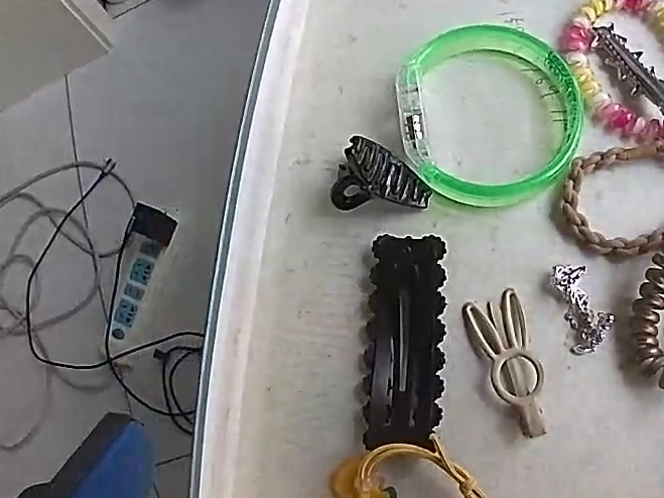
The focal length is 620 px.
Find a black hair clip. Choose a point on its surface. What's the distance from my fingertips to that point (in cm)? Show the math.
Where the fingertips would meet: at (407, 402), depth: about 13.1 cm
Black hair clip: at (404, 360), depth: about 22.9 cm
Forward = object depth - fingertip depth = 22.9 - 13.1 = 9.8 cm
Right of the fingertips: about -0.1 cm
Down from the fingertips: about 1.0 cm
Straight-line distance = sqrt(forward^2 + right^2 + down^2) = sqrt(9.8^2 + (-0.1)^2 + 1.0^2) = 9.9 cm
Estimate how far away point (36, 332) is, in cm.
85.2
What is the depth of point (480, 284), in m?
0.24
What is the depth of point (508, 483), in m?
0.22
